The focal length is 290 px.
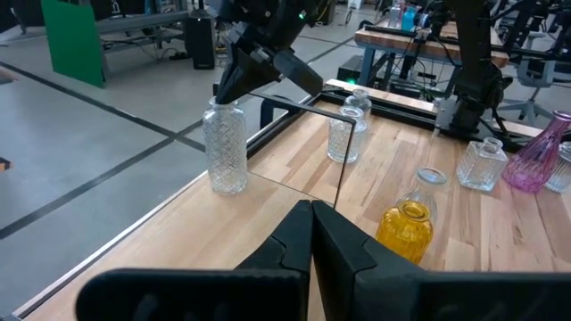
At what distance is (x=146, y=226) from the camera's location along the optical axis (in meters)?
0.35

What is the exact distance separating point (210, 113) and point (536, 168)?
1.871 feet

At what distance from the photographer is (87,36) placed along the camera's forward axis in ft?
8.66

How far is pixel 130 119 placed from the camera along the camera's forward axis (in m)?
2.36

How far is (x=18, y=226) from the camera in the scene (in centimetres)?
143.3

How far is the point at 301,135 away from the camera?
0.65 meters

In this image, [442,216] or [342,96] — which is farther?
[342,96]

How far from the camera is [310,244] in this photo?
0.234 feet

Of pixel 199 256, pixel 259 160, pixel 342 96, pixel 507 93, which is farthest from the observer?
pixel 507 93

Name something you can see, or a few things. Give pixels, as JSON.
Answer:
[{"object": "clear vase", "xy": [224, 144]}]

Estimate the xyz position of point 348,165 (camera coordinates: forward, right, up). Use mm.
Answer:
(567, 120, -5)

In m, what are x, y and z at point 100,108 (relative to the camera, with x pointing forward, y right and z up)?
(2.487, -1.621, 0.475)

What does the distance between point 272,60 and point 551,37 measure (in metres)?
2.01

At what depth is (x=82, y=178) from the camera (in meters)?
1.74

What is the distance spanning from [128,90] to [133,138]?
37.49 inches

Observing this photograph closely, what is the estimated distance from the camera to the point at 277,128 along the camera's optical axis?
0.65 meters

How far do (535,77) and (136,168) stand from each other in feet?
10.25

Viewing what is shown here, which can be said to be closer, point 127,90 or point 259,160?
point 259,160
